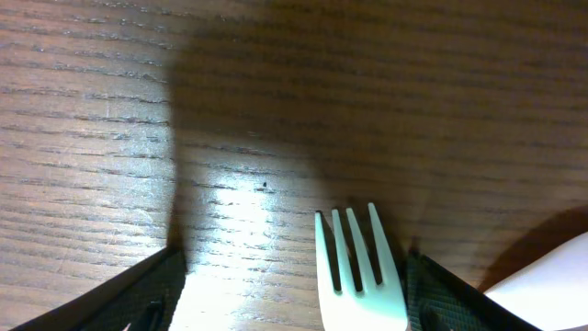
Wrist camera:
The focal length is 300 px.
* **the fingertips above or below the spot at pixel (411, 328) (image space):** above
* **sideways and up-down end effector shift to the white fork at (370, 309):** 23mm right; 3mm down
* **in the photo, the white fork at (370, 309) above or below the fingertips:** below
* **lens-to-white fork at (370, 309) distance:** 86mm
